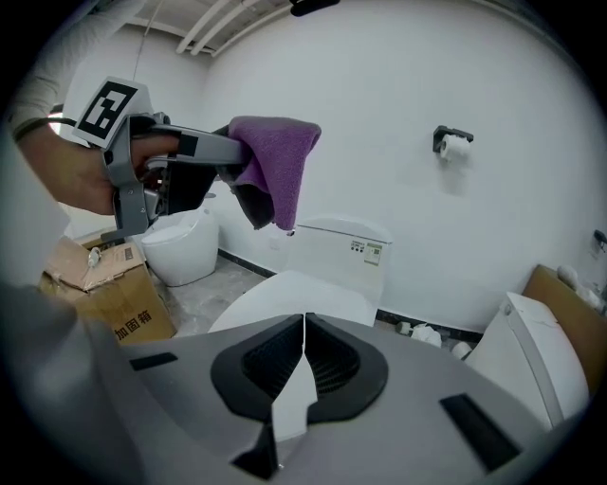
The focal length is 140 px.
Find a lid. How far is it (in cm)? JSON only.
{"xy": [342, 224], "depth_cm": 49.6}
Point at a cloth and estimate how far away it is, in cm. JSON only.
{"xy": [289, 134], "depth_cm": 10.0}
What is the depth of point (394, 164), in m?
0.562
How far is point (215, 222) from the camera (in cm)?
111.7
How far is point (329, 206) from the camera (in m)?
0.782
